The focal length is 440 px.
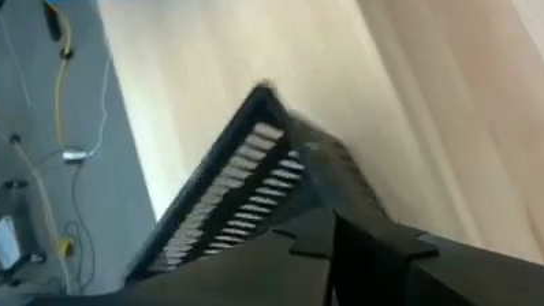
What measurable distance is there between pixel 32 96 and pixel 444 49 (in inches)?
111.09

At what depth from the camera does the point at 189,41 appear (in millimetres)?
285

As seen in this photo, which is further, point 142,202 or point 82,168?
point 82,168

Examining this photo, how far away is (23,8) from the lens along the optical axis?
2.735 metres

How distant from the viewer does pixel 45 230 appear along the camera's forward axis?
8.363 feet

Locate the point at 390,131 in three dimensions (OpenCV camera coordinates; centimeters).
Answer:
(5.1, -0.9, 18.9)

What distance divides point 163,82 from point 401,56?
18.7cm

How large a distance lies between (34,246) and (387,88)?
2.917m

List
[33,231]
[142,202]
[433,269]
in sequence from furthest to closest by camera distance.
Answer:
1. [33,231]
2. [142,202]
3. [433,269]

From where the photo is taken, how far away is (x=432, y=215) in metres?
0.177

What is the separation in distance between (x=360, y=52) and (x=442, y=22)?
166mm

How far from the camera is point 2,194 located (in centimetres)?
283.3

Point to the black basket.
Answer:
(227,187)

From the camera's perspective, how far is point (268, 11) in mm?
234

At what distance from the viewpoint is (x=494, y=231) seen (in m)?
0.301

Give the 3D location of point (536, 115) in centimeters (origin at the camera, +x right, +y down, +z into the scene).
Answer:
(17.4, -2.5, 28.2)

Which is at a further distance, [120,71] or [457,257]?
[120,71]

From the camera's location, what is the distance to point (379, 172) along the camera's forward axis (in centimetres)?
19.4
